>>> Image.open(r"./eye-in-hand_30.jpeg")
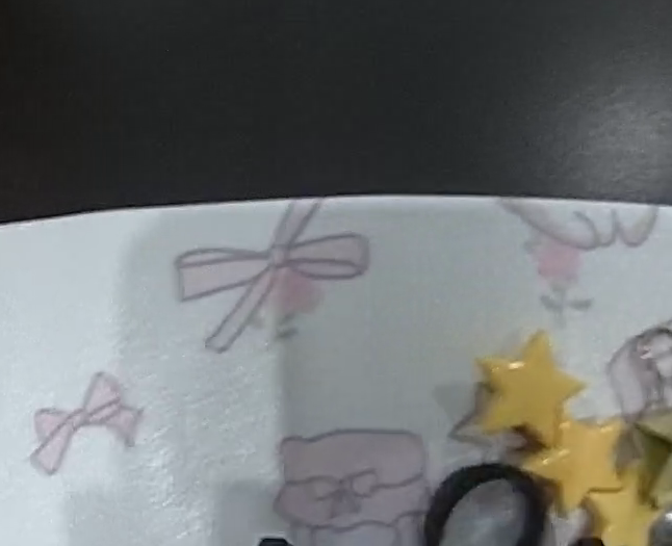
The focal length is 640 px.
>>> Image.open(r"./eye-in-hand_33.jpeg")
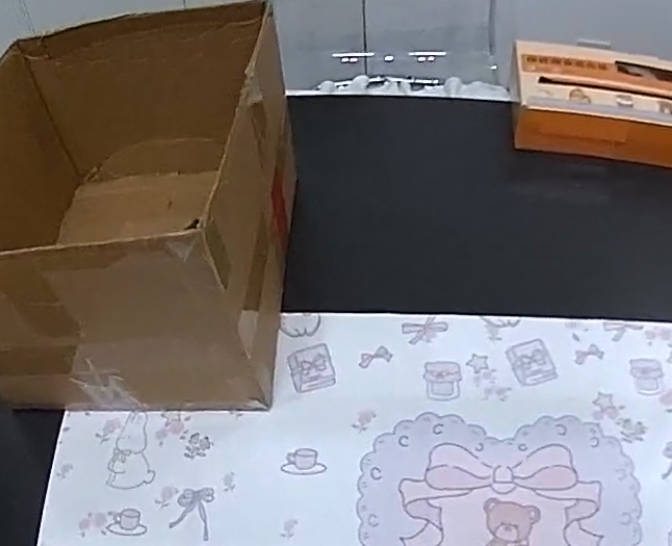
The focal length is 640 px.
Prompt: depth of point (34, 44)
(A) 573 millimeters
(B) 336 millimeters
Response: (A)

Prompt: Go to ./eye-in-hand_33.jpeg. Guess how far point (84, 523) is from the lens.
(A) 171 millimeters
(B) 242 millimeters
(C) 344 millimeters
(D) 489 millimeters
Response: (D)

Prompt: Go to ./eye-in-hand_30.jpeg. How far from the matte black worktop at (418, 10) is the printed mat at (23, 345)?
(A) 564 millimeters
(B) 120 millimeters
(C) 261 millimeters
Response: (B)

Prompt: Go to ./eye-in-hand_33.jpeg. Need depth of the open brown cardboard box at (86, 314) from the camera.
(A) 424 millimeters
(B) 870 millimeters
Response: (A)

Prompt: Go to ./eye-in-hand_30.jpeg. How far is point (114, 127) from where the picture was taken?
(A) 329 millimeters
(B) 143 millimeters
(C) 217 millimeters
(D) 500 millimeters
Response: (B)

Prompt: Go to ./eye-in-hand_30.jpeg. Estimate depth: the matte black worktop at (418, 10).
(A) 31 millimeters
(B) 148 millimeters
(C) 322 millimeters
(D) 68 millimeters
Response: (B)

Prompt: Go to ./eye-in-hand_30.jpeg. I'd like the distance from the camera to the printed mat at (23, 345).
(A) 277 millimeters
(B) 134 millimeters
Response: (B)

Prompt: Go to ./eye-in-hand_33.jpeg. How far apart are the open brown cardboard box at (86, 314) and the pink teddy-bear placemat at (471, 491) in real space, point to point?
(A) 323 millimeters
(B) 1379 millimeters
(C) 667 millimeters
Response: (A)

